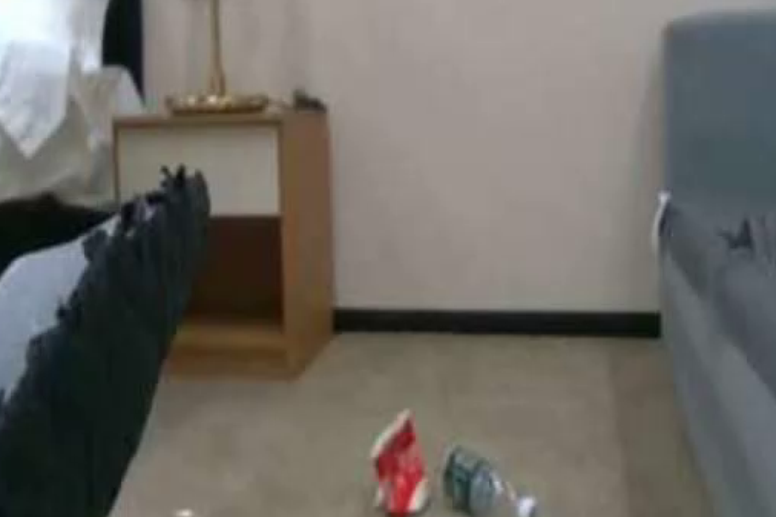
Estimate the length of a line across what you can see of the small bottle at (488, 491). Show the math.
Real size ≈ 15.7 cm
Endpoints: (441, 468), (537, 516)
Apparent size = sqrt((537 - 441)^2 + (516 - 468)^2) = 107 px
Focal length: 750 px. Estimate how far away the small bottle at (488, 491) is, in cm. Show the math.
Distance from the camera = focal length * real size / apparent size = 750 * 15.7 / 107 = 110.0 cm
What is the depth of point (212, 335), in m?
1.698
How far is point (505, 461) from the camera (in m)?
1.278
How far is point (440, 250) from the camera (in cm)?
190.4
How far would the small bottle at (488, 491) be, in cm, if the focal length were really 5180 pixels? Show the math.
Distance from the camera = focal length * real size / apparent size = 5180 * 15.7 / 107 = 760.1 cm
